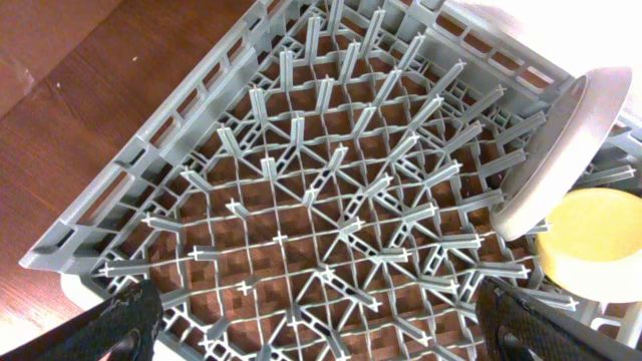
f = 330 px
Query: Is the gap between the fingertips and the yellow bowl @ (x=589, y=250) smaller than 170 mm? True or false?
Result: false
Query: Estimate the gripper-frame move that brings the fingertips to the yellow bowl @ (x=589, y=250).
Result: 262 mm right, 127 mm down, 183 mm forward
